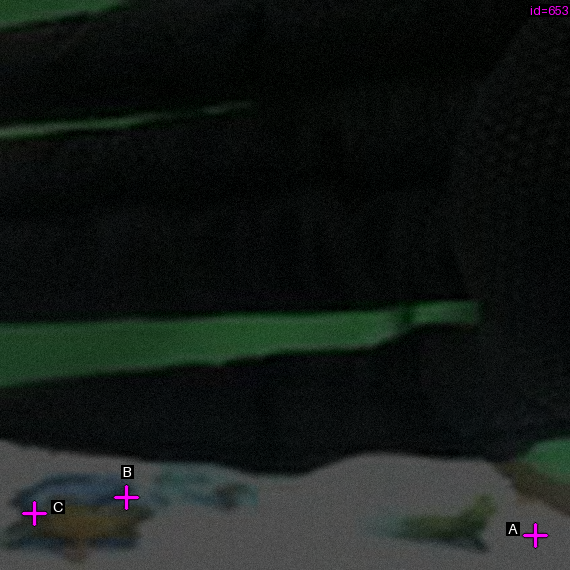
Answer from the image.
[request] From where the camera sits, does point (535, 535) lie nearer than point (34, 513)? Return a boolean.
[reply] False
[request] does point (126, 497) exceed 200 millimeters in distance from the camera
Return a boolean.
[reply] True
